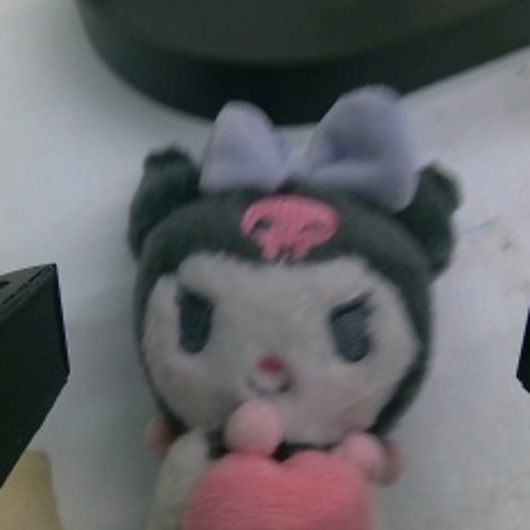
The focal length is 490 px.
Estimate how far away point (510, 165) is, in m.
0.165
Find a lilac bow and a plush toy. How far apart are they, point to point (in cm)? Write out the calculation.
Lilac bow: pixel (355, 161), depth ≈ 10.7 cm
Plush toy: pixel (292, 242), depth ≈ 9.5 cm
Offset across the image ≈ 2.4 cm
Depth offset = 10.7 − 9.5 = 1.2 cm
Straight-line distance = √(offset across the image² + depth offset²) = √(2.4² + 1.2²) = 2.7 cm
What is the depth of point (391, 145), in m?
0.104
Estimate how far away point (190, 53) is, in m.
0.146
